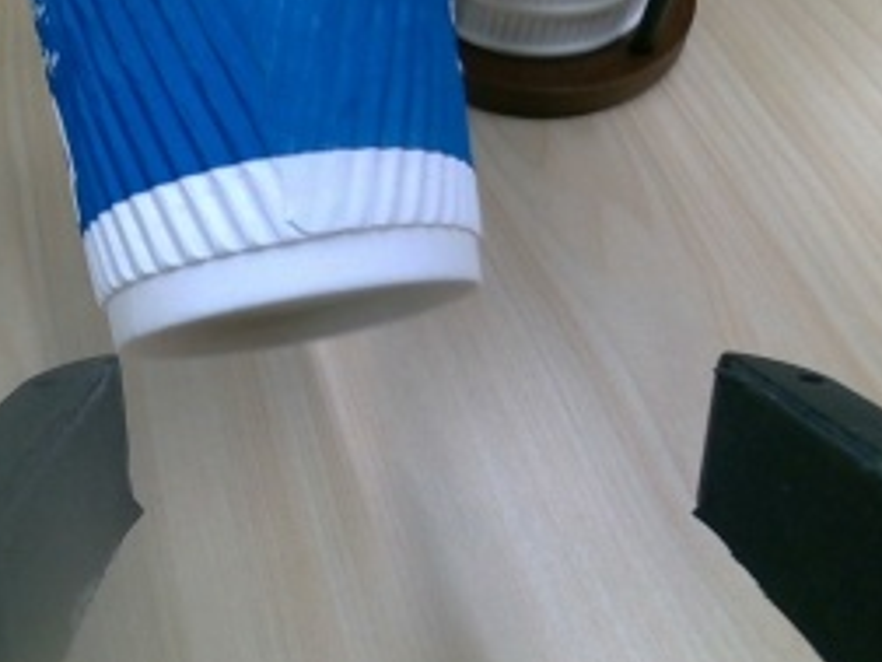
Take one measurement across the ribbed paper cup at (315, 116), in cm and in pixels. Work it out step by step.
True size ≈ 5.4 cm
Endpoints: (72, 148), (461, 97)
Size in pixels = √((461 - 72)² + (148 - 97)²) = 392 px
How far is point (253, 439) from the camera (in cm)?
19.3
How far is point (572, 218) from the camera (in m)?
0.23
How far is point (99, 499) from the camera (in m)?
0.09
